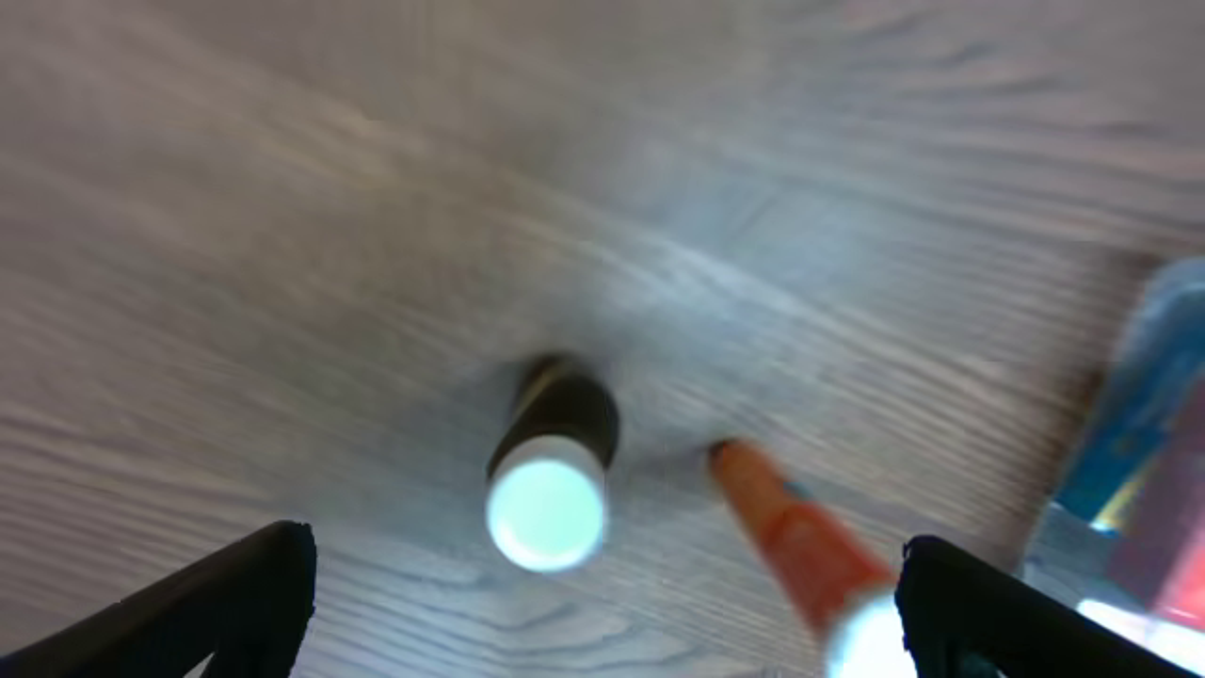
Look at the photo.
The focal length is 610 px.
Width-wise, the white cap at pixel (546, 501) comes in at 0.028 m.
